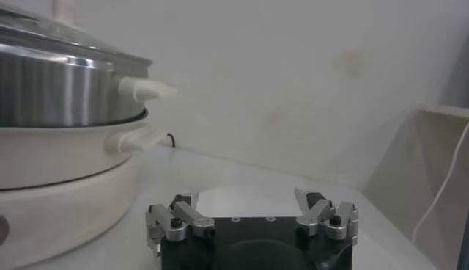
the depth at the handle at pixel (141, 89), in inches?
9.9 in.
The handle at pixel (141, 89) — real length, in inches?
2.6 in.
